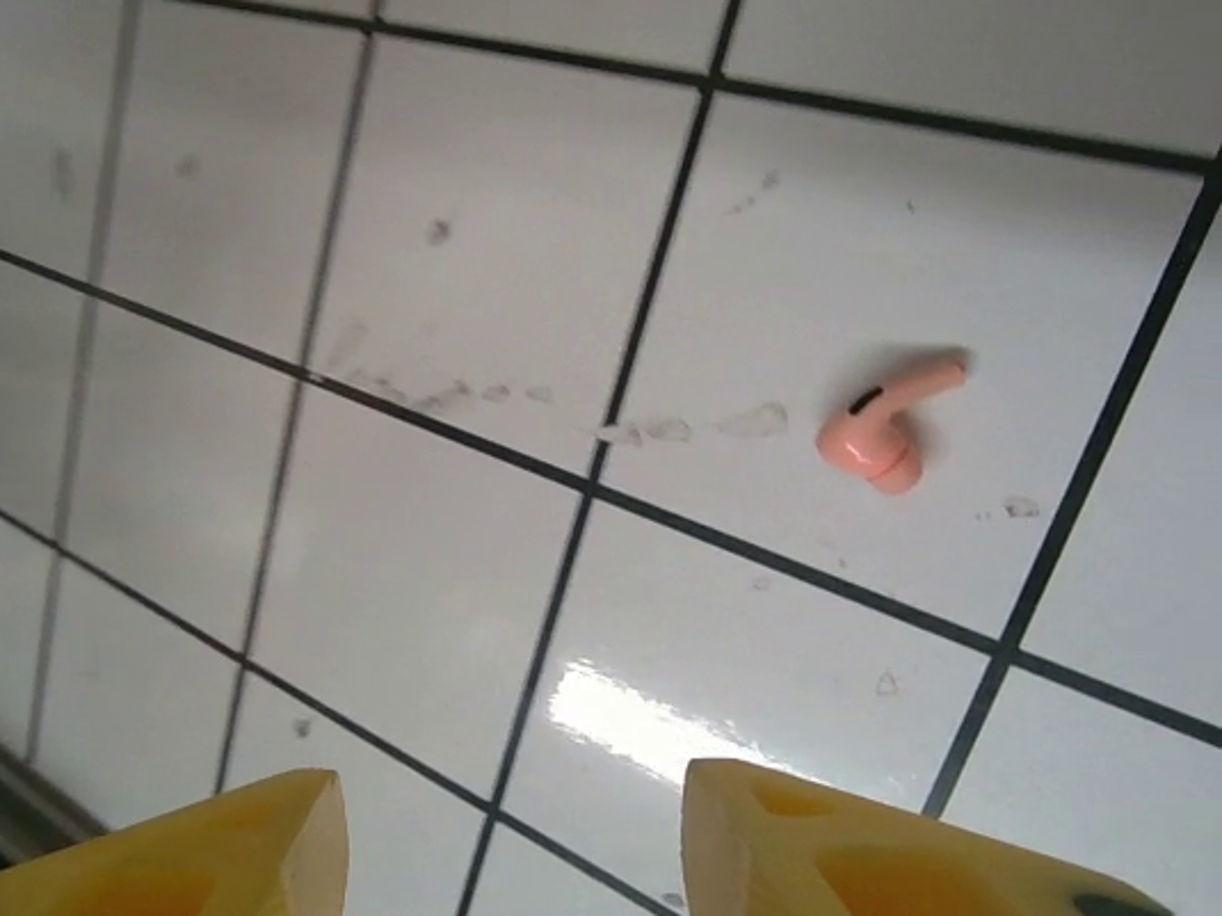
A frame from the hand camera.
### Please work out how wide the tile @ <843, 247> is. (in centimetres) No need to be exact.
~9 centimetres

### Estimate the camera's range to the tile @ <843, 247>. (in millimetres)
~196 millimetres

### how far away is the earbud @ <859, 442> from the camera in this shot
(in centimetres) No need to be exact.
~19 centimetres

